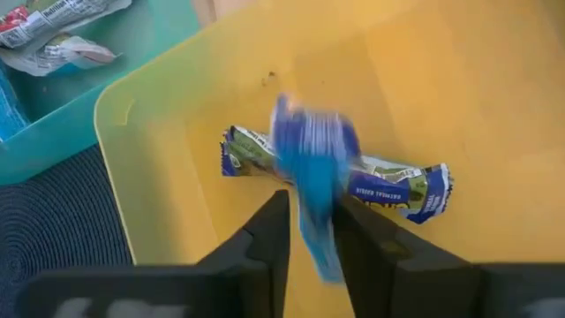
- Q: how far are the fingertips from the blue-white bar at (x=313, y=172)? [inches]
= 0.6
